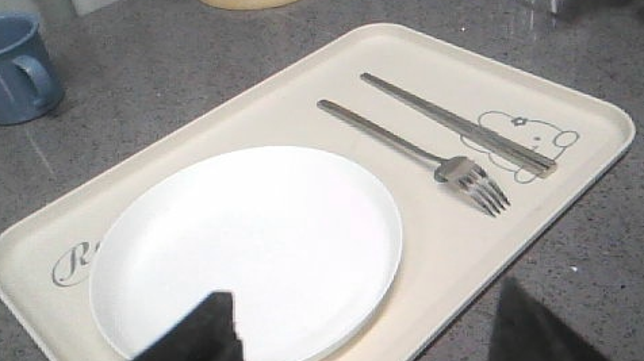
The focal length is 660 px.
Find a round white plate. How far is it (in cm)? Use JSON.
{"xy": [286, 227], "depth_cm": 42.5}
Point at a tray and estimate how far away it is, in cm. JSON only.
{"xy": [37, 264], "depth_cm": 42.8}
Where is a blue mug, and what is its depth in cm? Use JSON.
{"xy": [0, 58], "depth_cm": 51.7}
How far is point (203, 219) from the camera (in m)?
0.44
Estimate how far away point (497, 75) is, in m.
0.53
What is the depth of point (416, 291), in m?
0.38
